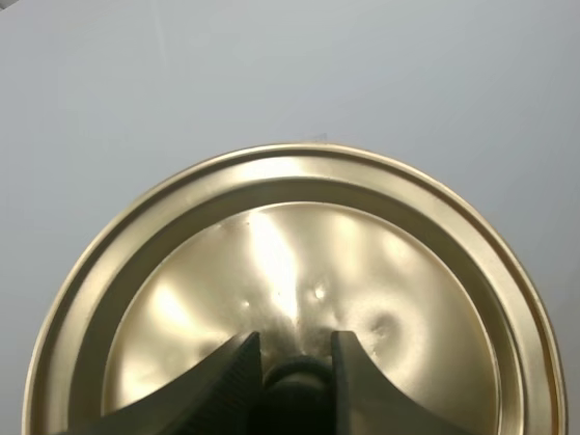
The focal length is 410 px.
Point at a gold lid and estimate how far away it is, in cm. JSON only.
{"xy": [414, 301], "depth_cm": 13.9}
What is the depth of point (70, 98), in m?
0.325
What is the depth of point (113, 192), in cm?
34.5
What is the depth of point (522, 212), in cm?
42.3
